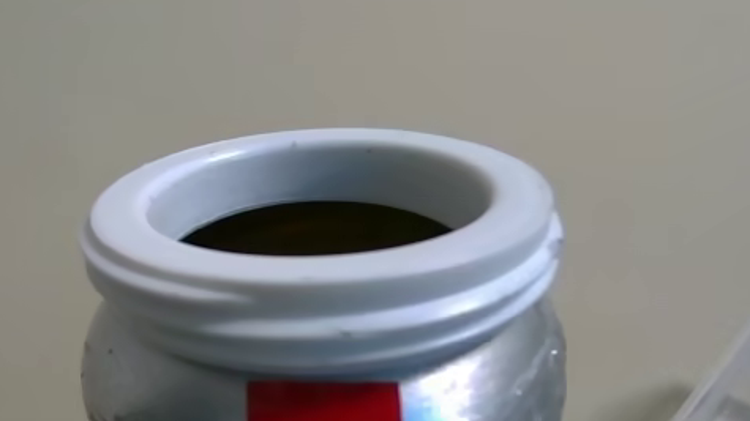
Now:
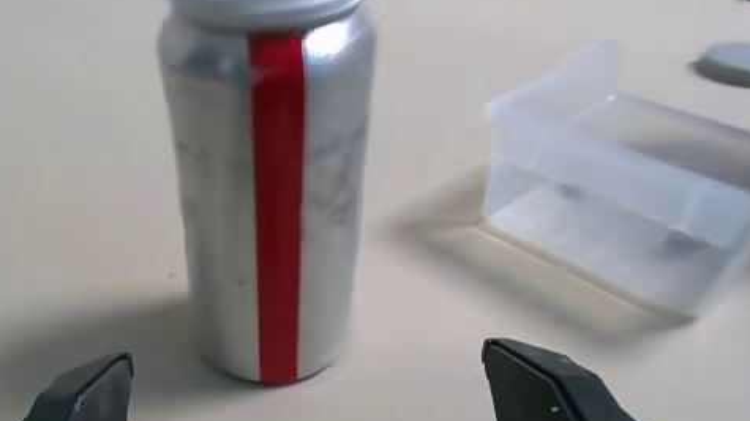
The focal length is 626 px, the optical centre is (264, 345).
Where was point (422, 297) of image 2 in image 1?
out of view
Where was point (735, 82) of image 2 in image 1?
out of view
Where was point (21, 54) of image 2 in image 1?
out of view
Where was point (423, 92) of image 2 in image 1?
hidden
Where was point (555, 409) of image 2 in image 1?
on the gripper
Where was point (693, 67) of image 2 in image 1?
out of view
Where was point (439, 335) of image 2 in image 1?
out of view
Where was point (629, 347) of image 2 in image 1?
out of view
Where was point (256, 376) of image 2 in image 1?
out of view
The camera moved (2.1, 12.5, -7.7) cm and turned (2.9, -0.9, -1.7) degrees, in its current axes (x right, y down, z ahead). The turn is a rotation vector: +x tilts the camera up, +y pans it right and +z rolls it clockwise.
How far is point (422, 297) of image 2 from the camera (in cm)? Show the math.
Same point in image 1: out of view, so can't triangulate
Depth ≈ 22.5 cm
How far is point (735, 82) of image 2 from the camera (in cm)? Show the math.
Same point in image 1: out of view, so can't triangulate
Depth ≈ 34.5 cm
